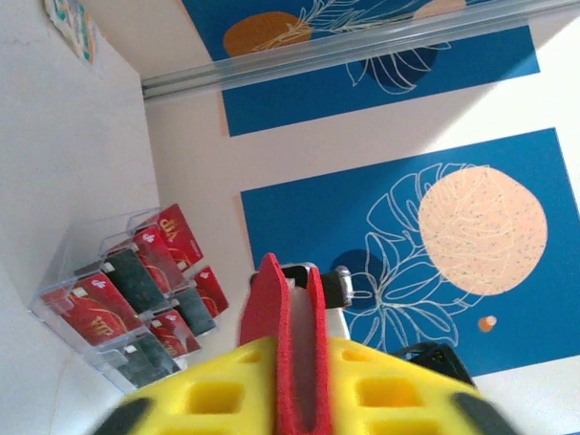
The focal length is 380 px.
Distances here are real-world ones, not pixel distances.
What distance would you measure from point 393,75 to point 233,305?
1.777 ft

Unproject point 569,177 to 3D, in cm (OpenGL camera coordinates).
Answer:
(53.6, 7.7, -70.6)

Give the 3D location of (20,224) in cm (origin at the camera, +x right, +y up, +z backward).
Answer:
(-22.9, -0.6, -32.0)

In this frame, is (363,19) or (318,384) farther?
(363,19)

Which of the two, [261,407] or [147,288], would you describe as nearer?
[261,407]

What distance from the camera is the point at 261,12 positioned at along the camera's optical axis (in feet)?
1.978

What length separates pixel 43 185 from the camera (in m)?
0.358

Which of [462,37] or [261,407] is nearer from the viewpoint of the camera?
[261,407]

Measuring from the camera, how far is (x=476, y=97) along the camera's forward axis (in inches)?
28.55

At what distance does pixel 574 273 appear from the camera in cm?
68.8

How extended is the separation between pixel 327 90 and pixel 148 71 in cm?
33.8

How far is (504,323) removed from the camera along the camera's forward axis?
2.237ft

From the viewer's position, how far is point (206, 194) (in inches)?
28.46

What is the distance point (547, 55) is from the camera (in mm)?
728

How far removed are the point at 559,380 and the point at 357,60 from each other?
27.83 inches

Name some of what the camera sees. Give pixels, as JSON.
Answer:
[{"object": "clear stand", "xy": [102, 244]}]

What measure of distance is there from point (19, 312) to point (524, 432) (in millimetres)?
793

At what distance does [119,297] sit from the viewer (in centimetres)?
35.1
